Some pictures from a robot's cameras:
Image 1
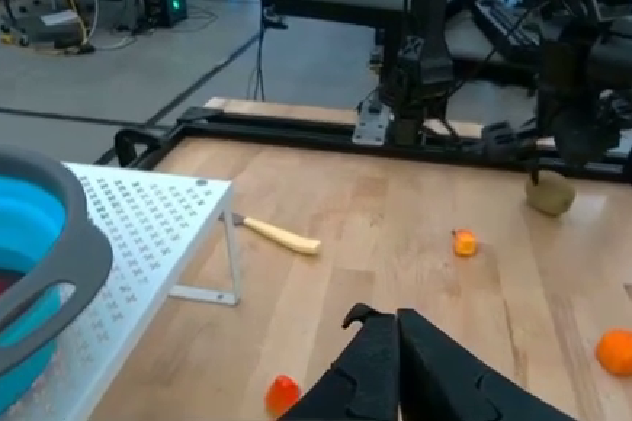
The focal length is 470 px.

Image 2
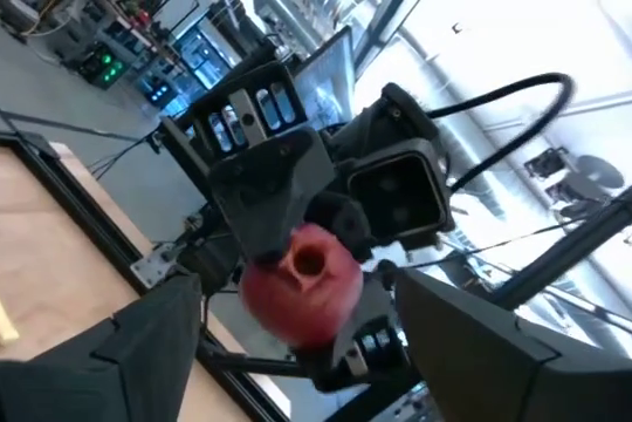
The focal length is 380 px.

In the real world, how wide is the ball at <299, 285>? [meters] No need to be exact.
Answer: 0.04
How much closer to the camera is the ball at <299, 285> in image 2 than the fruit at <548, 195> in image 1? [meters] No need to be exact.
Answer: 0.51
